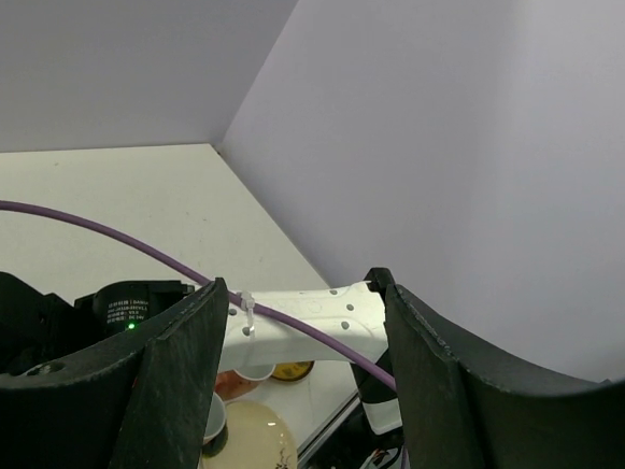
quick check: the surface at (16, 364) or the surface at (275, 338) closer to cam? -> Looks like the surface at (16, 364).
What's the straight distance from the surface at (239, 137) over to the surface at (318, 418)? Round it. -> It's about 29 inches.
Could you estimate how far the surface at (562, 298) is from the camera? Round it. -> Its depth is about 30 inches.
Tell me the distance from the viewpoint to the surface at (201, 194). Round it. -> 38 inches.
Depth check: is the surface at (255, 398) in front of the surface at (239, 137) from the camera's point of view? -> Yes.
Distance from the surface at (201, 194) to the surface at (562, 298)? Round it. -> They're about 30 inches apart.
